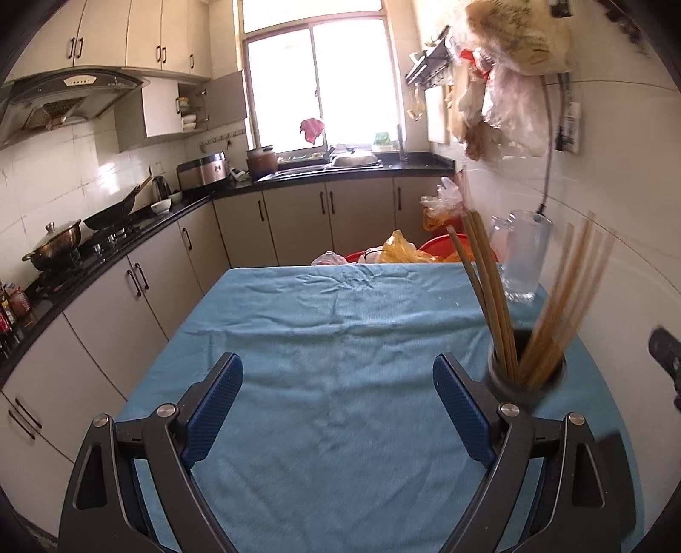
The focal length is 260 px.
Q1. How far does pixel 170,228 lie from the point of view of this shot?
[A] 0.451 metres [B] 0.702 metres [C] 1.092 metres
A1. C

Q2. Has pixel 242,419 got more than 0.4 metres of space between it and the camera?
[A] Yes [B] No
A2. B

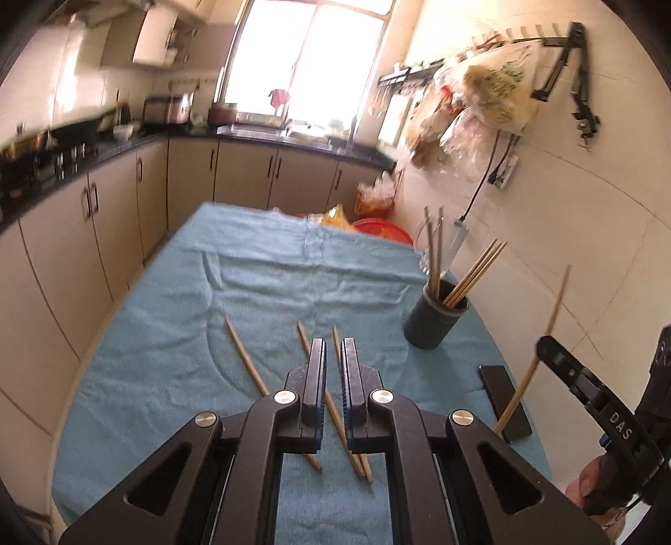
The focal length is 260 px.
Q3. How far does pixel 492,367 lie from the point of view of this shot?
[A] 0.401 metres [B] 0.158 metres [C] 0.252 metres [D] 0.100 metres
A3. A

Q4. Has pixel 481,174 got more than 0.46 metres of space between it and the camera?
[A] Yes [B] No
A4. A

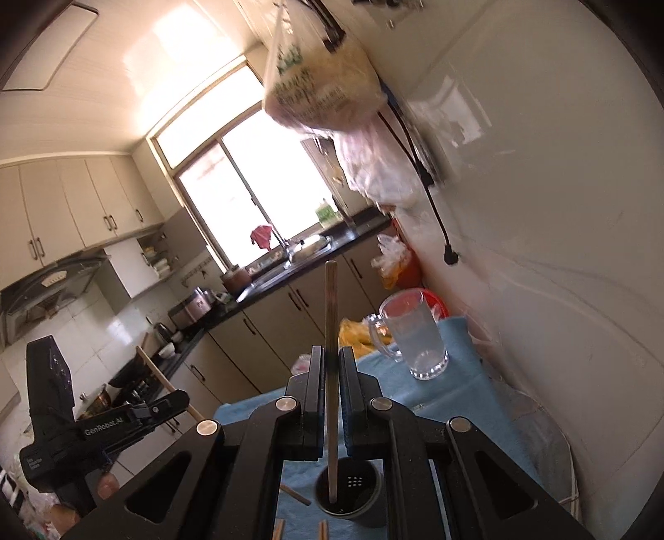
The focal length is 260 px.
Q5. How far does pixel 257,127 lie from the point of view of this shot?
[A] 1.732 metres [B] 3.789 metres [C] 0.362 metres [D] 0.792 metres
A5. A

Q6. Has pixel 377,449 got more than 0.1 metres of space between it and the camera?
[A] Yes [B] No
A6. B

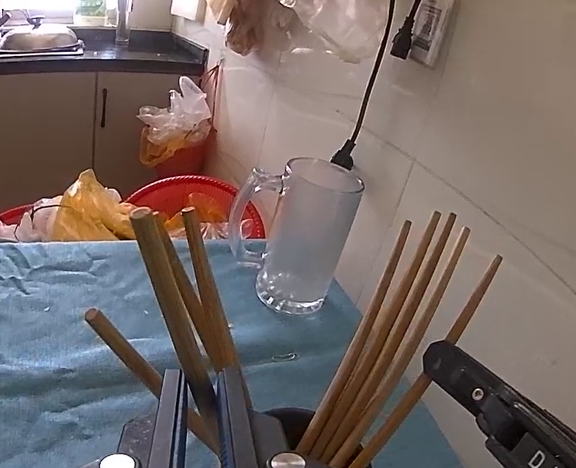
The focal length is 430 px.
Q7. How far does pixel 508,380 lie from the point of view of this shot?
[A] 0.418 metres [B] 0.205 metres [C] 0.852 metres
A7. A

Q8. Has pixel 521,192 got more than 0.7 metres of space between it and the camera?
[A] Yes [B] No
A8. B

